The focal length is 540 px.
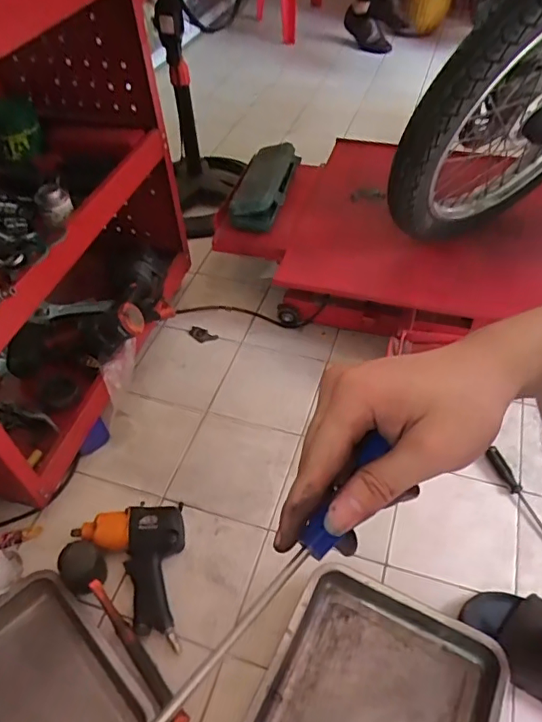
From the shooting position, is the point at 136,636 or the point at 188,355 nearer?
the point at 136,636

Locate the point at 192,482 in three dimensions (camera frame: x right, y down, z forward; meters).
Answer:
(-0.146, 0.225, 0.993)

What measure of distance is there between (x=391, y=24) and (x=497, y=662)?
258.0 cm

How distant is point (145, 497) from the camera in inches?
38.79

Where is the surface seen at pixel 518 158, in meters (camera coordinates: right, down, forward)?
(0.506, -0.413, 1.093)

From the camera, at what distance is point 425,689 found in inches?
30.12

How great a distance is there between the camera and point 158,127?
3.509 ft

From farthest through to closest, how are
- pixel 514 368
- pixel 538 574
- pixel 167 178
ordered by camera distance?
1. pixel 167 178
2. pixel 538 574
3. pixel 514 368

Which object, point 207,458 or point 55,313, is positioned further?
point 55,313

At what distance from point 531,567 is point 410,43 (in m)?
2.25

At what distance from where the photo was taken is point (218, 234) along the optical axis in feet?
3.99

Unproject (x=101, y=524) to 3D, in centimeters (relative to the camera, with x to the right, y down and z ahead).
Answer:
(-27.8, 26.9, 88.2)

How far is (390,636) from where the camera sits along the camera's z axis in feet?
2.65

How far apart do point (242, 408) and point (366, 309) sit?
32.8 centimetres

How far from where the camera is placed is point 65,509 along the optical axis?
98.7 cm

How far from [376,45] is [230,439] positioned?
7.325 ft

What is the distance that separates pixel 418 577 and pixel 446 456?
679 millimetres

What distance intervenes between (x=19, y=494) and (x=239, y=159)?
121.3 centimetres

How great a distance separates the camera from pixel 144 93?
103.2 centimetres

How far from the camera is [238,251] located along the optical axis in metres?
1.22

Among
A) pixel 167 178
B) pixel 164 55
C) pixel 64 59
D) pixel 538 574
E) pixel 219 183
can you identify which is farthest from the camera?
pixel 219 183

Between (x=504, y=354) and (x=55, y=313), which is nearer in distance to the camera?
(x=504, y=354)

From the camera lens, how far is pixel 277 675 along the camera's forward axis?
2.513 feet
